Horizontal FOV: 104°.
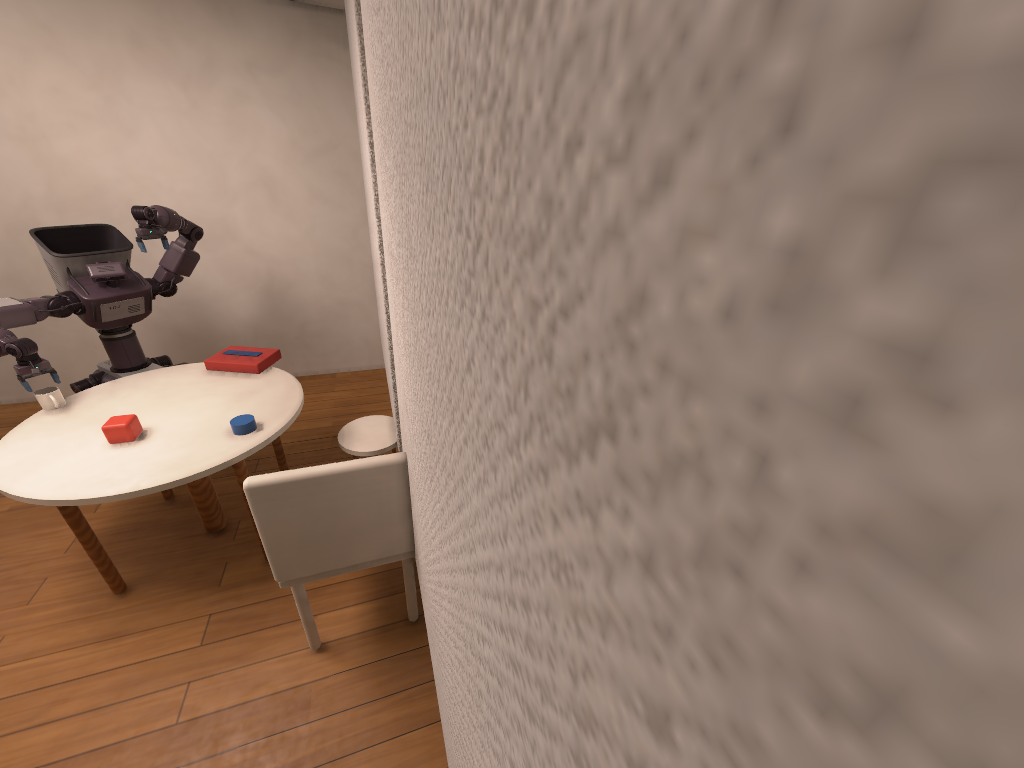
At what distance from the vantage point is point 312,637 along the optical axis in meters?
1.616

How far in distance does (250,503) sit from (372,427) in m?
1.139

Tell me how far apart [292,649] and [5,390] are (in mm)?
3437

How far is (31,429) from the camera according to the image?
1.663 m

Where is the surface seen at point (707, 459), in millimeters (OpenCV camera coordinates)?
(39, 15, 80)

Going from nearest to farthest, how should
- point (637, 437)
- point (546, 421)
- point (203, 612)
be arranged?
point (637, 437), point (546, 421), point (203, 612)

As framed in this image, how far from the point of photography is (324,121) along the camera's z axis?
2.948m

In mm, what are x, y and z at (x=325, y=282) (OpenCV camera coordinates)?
(-1606, -874, 3451)

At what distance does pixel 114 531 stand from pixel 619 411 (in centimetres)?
305.3

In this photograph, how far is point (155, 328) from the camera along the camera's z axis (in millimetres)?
3198

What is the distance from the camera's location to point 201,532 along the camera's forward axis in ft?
7.081

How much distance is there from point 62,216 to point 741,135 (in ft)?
13.860

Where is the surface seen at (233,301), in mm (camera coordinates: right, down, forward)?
(-2286, -677, 3290)

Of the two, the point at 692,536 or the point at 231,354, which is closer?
the point at 692,536

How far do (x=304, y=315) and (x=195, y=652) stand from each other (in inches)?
101.83

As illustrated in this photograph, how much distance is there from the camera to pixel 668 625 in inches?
3.88

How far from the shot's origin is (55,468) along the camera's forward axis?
4.831 feet

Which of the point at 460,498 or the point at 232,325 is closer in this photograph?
the point at 460,498

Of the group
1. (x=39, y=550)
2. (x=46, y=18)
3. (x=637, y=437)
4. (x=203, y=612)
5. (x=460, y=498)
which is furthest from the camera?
(x=46, y=18)

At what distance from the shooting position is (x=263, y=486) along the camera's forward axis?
1.176m

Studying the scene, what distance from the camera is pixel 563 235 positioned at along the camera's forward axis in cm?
12.7

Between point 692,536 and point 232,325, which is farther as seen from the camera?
point 232,325

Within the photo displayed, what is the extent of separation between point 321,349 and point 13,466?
7.600 ft
